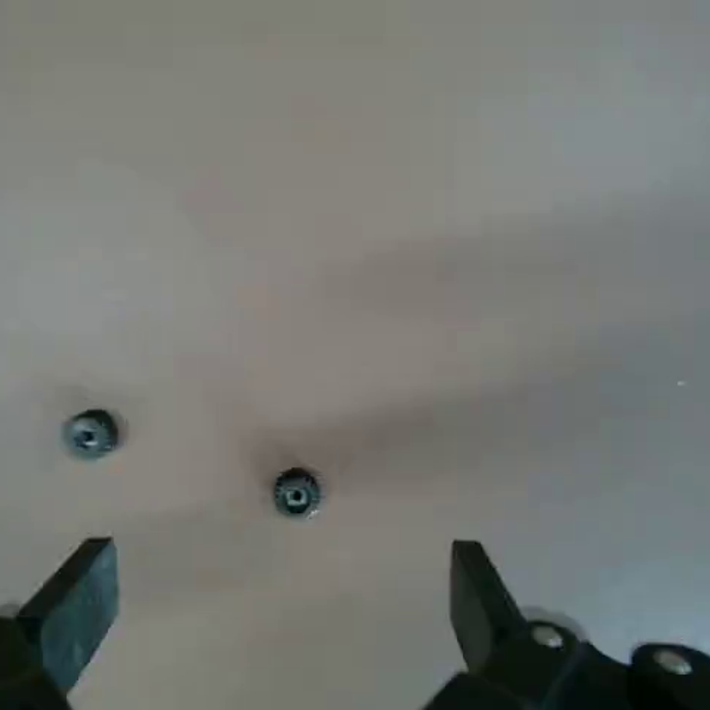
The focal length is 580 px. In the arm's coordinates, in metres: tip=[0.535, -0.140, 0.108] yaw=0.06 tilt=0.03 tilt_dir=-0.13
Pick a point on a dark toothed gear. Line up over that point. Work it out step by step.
Dark toothed gear: at (296, 491)
Going straight down, the gripper lands at: (296, 441)
Gap right in the picture ~ 0.000 m
Gap up in the picture ~ -0.023 m
Picture right, in the arm's axes = (cos(yaw), sin(yaw)) = (cos(0.06), sin(0.06)) = (0.998, 0.060)
Picture up, in the arm's axes = (-sin(yaw), cos(yaw)) = (-0.060, 0.998)
Move = gap right * picture right + gap up * picture up = 0.000 * (0.998, 0.060) + (-0.023) * (-0.060, 0.998) = (0.001, -0.023) m
Target = tip + move = (0.535, -0.140) + (0.001, -0.023) = (0.536, -0.163) m
Length of the move = sqrt(0.001**2 + (-0.023)**2) = 0.023 m
Already lined up (within 0.02 m)? 0.023 >= 0.02, so no
